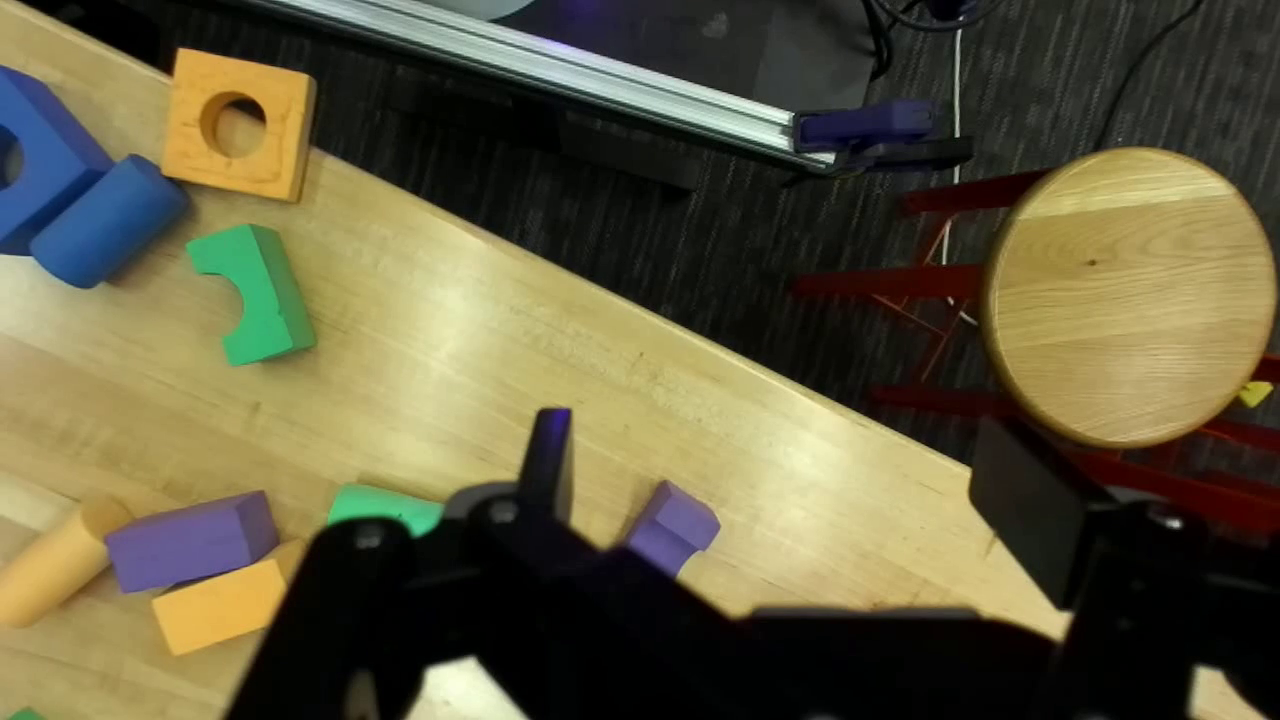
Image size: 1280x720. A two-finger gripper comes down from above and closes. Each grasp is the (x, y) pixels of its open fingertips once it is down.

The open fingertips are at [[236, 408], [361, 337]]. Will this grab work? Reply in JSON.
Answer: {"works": false, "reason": "slips"}

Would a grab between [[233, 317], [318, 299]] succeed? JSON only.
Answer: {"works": true}

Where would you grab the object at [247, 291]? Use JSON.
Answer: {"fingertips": [[252, 221], [270, 369]]}

